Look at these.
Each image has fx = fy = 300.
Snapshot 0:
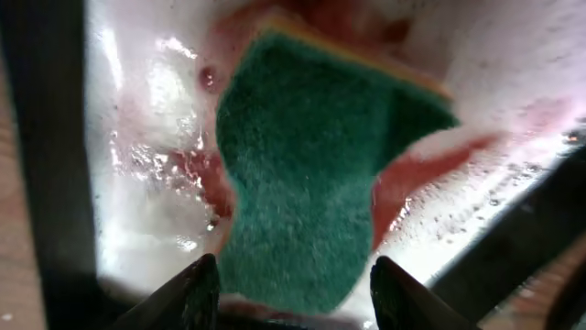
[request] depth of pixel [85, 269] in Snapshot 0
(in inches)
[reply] 5.5 inches
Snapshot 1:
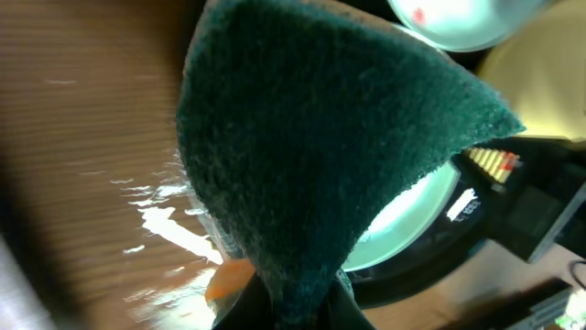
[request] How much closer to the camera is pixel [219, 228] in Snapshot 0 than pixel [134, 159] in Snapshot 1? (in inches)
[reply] 1.6 inches
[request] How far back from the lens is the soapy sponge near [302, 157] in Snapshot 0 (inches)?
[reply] 4.4 inches
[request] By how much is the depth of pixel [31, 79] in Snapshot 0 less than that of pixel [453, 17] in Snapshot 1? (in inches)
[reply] 5.7 inches
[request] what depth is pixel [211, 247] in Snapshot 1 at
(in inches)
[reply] 8.6 inches
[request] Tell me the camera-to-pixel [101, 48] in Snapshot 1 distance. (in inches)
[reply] 6.1 inches
